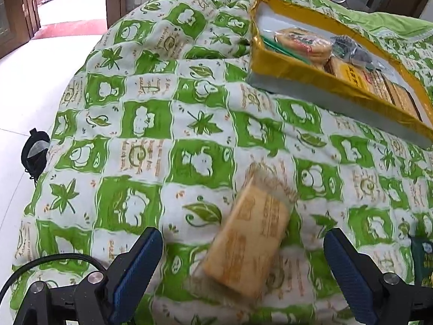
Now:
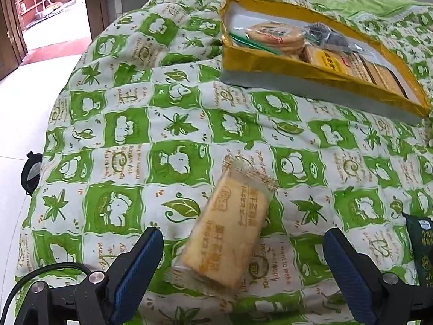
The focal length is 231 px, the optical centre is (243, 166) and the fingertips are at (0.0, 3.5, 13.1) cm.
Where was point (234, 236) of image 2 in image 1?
[256, 247]
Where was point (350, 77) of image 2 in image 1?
[371, 94]
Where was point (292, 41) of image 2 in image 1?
[320, 52]
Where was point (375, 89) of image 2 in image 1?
[394, 110]
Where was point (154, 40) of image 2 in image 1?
[181, 30]
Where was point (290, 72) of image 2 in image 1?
[317, 83]
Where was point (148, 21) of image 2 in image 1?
[176, 10]
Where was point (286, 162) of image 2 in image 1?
[306, 175]
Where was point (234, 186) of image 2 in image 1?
[258, 196]
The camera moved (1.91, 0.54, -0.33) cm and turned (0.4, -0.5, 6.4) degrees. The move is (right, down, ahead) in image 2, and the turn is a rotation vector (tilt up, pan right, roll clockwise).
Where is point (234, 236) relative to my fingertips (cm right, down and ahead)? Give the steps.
In image 1: (256, 247)
Lens distortion: small
Corrected for the turn = (256, 247) rotated by (-0.4, 0.5, -6.4) degrees = (267, 247)
Shift in x = 267 - 234 = 33 px
Pixels from centre = 267 - 243 = 24 px
Depth = (focal length * move right - pixels from centre * move ahead) / shift = (231 * 1.91 - 24 * (-0.33)) / 33 = (441.21 - (-7.92)) / 33 = 449.13 / 33 = 13.6 cm
Right of the camera ≈ -0.5 cm
Down from the camera ≈ 4.3 cm
Offset = (right, down, depth) - fingertips = (-0.5, 4.3, 13.6) - (0.0, 3.5, 13.1) = (-0.5, 0.8, 0.5) cm
Would closing now pinch that exact spot? yes
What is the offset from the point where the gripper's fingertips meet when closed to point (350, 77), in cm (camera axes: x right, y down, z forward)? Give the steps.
In image 1: (371, 94)
Lens distortion: too large to triangulate
Estimated depth ≈ 20.2 cm
Right of the camera ≈ 10.8 cm
Down from the camera ≈ -8.9 cm
Offset = (right, down, depth) - fingertips = (10.8, -8.9, 20.2) - (0.0, 3.5, 13.1) = (10.8, -12.4, 7.1) cm
Would closing now pinch that exact spot? no
